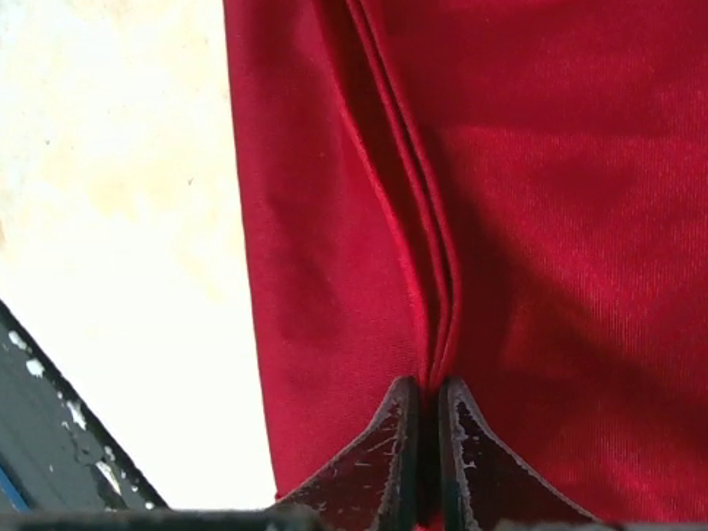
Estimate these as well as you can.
The 3D distance between the point at (97,455) and the napkin at pixel (679,212) comes to 23.5 centimetres.
Ranking the point at (152,341) and the napkin at pixel (679,212) by depth, the farther comes out as the point at (152,341).
Compared with the point at (344,452), the point at (170,13) is farther from the lens by 12.2 centimetres.
The range from the camera to the point at (345,458) is 9.6 centimetres.
